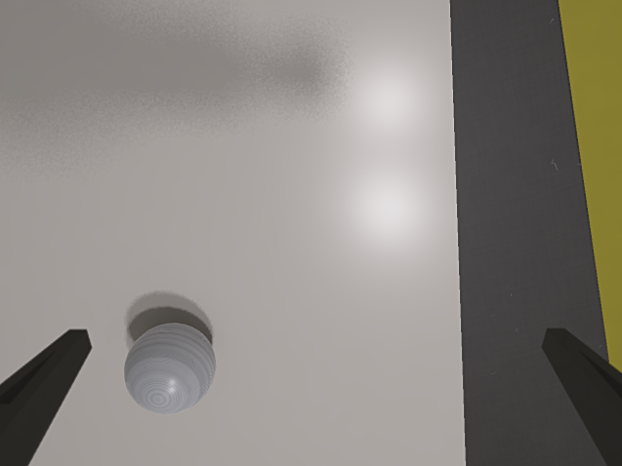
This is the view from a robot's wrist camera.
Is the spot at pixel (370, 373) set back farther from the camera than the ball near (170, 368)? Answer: yes
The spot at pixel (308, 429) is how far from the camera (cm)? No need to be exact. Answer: I'd estimate 36 cm.
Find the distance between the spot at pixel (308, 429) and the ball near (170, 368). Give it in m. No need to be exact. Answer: Looks like 0.14 m.
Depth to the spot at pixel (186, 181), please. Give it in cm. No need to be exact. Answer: That's 28 cm.
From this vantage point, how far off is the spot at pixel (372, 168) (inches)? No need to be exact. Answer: The spot at pixel (372, 168) sits about 11 in away.
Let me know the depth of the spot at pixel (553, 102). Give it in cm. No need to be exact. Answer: Estimated at 26 cm.
